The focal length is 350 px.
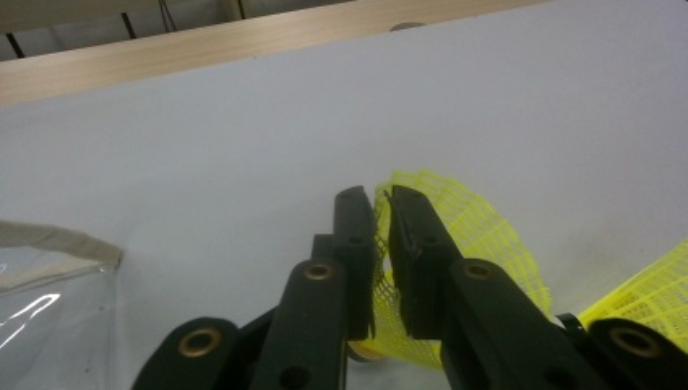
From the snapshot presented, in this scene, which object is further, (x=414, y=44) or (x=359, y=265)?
(x=414, y=44)

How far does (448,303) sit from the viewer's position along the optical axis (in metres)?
0.07

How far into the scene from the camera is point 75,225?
0.19 m

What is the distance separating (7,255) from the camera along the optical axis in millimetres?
179

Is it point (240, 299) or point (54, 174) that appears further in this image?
point (54, 174)

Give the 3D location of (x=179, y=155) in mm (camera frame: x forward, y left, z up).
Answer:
(222, 104, 25)

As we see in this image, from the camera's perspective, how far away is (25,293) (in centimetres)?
16.9

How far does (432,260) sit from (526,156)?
174 mm

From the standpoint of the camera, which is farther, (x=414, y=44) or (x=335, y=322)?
(x=414, y=44)

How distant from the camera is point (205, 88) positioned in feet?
0.85

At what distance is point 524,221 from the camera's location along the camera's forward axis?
0.19 meters

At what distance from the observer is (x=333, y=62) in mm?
276

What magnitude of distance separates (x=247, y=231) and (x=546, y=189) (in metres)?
0.17

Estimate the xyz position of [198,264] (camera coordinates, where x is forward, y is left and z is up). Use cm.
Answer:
(17.9, 7.5, -3.5)

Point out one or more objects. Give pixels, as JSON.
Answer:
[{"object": "clear plastic bag", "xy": [39, 285]}]

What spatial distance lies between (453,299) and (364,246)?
2.3cm

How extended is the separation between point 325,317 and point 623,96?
293 millimetres

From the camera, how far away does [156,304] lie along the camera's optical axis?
167mm
